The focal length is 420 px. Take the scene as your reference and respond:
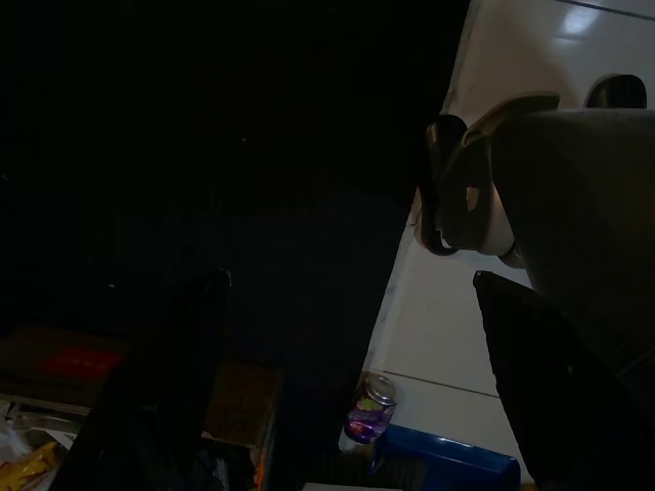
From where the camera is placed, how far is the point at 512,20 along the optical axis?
50.6 cm

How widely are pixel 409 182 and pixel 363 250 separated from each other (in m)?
0.117

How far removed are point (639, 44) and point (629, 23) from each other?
28 millimetres

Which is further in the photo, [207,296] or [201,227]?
[201,227]

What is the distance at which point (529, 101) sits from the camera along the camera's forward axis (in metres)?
0.217

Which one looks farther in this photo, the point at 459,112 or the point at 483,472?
the point at 483,472

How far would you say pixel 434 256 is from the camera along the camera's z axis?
2.037 ft

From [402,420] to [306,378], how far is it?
18.4cm

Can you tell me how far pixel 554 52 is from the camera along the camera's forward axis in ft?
1.687

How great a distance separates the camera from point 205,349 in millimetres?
87

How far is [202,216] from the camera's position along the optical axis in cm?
59.8

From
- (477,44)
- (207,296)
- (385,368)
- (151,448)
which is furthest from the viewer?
(385,368)

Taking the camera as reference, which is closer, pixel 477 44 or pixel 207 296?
pixel 207 296

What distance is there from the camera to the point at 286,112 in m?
0.544

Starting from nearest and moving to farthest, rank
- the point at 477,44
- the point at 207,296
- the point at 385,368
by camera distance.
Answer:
1. the point at 207,296
2. the point at 477,44
3. the point at 385,368

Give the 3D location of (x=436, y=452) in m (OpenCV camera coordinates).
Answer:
(0.185, 0.365, 0.727)

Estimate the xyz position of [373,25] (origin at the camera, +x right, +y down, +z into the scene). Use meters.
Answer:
(0.051, -0.269, 0.509)

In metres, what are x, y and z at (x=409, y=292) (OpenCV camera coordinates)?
(0.121, 0.073, 0.641)

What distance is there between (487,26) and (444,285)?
1.165 feet

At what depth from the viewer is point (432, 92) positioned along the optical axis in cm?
53.2

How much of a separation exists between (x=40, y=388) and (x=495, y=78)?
2.325ft

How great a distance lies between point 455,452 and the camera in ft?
2.409

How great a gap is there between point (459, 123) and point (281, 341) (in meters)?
0.412
